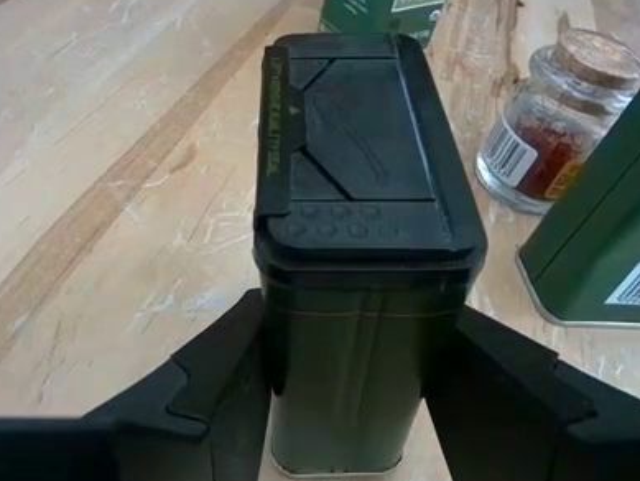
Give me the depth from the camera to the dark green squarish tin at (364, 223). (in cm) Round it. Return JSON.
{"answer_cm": 7}
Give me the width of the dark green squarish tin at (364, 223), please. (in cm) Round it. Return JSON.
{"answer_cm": 3}
